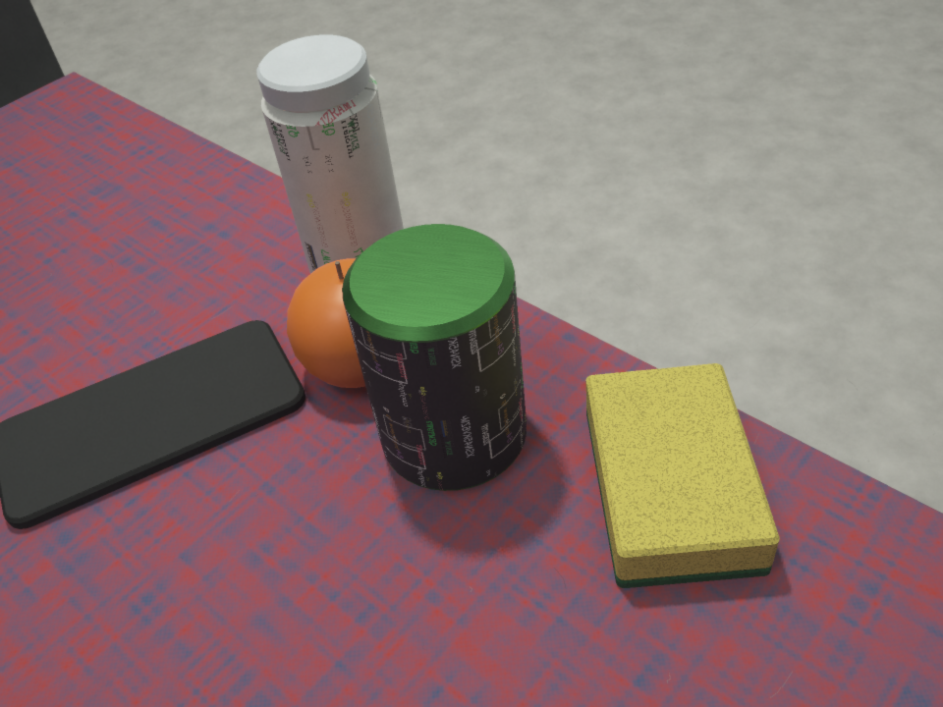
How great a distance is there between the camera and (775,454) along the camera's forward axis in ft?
1.414

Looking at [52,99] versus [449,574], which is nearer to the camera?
[449,574]

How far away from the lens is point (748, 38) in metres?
1.988

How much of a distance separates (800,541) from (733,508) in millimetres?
43

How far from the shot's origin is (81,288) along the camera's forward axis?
57.0 cm

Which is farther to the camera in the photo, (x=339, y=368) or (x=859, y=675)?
(x=339, y=368)

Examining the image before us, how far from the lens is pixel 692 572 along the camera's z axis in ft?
1.252

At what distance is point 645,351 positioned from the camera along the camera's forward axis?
4.465 ft

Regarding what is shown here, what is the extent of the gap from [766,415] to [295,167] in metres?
0.946

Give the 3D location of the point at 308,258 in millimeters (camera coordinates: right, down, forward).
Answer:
(-97, -56, 533)

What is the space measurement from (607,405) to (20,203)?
465 mm

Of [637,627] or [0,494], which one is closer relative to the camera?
[637,627]

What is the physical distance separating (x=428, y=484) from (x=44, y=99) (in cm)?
54.1

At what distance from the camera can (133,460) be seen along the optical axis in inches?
17.94

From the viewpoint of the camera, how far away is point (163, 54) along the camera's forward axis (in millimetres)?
2204

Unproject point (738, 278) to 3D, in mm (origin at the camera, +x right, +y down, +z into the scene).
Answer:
(432, -122, 1454)

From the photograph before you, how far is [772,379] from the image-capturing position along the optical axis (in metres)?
1.298
